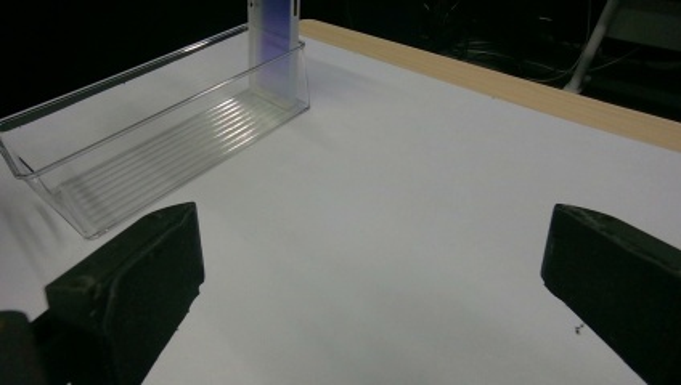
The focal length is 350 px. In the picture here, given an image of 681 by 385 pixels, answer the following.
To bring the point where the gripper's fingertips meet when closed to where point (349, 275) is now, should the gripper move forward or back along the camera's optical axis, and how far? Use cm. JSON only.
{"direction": "forward", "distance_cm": 13.3}

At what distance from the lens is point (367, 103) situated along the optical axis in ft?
1.30

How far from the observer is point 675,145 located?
34.6 centimetres

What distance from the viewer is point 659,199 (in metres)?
0.27

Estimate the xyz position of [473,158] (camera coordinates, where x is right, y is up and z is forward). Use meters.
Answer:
(0.122, 0.031, 0.321)

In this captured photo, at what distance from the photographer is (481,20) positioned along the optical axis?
177.3cm

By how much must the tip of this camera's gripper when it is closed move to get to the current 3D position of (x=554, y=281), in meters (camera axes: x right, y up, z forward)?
(0.043, -0.015, -0.028)

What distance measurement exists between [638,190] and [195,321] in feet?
1.16

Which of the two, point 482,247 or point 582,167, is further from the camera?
point 582,167

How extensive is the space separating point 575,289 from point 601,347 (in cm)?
17.2

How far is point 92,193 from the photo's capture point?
317mm

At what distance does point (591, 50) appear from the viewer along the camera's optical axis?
1331mm

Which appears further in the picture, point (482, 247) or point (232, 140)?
point (232, 140)

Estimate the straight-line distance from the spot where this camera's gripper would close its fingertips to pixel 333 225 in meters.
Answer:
0.17

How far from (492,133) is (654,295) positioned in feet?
1.00

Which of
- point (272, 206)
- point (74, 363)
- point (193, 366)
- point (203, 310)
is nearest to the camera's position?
point (74, 363)

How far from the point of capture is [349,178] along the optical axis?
1.024 feet

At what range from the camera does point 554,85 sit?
149.2 centimetres

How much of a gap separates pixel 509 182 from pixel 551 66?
165.8 centimetres

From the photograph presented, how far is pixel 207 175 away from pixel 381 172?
16.1 cm

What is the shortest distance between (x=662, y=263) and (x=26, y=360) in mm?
96

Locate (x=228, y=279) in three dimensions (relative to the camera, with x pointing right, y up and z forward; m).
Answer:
(-0.079, -0.063, 0.248)

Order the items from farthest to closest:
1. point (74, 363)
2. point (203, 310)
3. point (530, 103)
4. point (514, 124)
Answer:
point (530, 103), point (514, 124), point (203, 310), point (74, 363)

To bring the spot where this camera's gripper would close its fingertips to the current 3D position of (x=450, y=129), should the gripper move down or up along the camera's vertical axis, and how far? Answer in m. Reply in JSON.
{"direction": "up", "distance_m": 0.070}

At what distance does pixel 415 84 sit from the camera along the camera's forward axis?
417 mm

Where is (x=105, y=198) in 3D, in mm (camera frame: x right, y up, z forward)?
(-211, -6, 311)

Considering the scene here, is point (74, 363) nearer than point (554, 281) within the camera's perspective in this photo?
Yes
